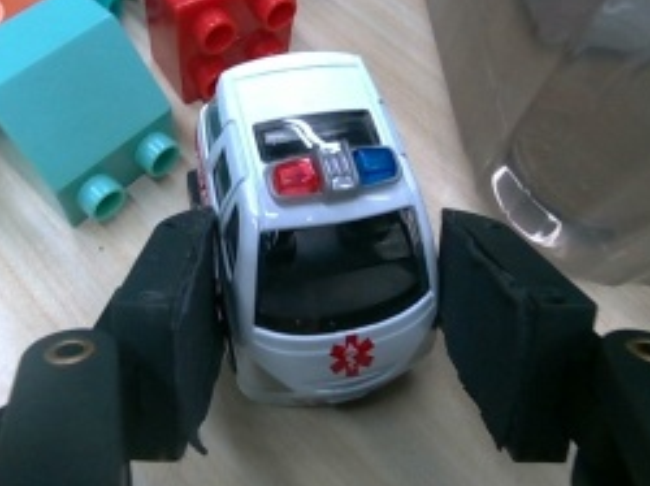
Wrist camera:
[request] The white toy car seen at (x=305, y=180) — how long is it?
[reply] 5.8 cm
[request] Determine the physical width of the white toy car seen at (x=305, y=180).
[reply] 3.1 cm
